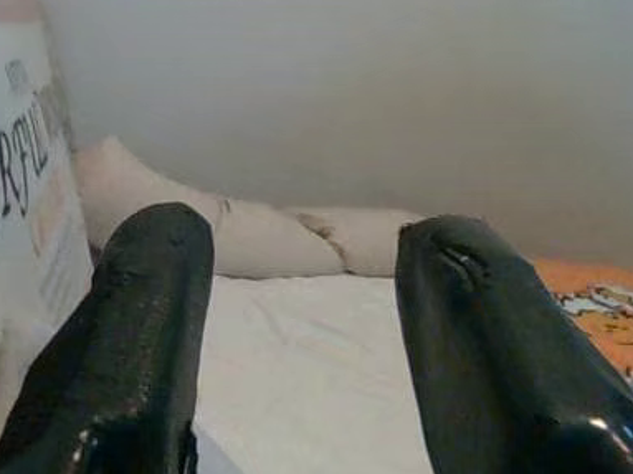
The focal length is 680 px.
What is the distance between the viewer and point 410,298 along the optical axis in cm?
9.3

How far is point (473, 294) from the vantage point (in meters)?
0.078

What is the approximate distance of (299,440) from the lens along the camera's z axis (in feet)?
2.272

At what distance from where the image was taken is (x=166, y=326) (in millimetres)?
70

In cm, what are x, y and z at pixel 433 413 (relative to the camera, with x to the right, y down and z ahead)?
(1.4, 2.1, 8.5)

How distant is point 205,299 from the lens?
8.5 centimetres

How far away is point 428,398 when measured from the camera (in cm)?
8.7

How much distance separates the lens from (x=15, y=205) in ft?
1.428

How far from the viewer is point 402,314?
0.099 meters

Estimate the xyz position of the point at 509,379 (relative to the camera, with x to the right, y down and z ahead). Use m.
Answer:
(0.018, 0.014, 0.068)

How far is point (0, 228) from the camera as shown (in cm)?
38.1

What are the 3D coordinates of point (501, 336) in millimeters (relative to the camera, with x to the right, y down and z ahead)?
(19, 10, 71)
